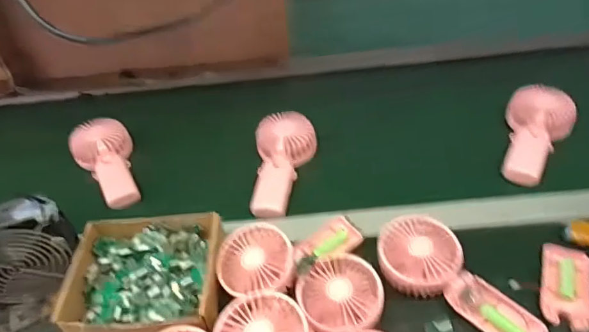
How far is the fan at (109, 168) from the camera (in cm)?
70.9
